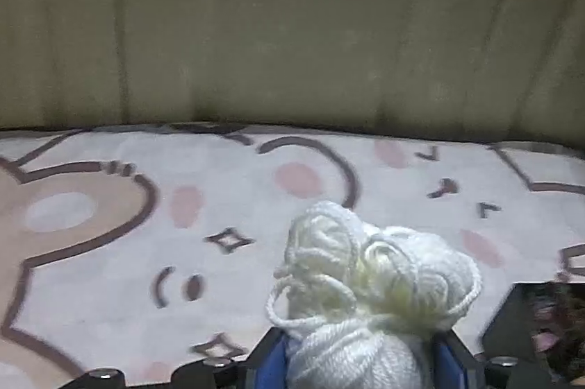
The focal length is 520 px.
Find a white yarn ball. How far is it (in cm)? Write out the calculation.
Position in the image: (372, 294)
Edges: (273, 290), (427, 344)
Apparent size = √((427 - 273)² + (344 - 290)²) = 163 px
True size ≈ 4.6 cm
Distance from the camera = focal length × true size / apparent size = 520 × 4.6 / 163 = 14.7 cm
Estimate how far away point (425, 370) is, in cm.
13.5
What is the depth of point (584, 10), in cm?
46.7
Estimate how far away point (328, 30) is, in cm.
45.2
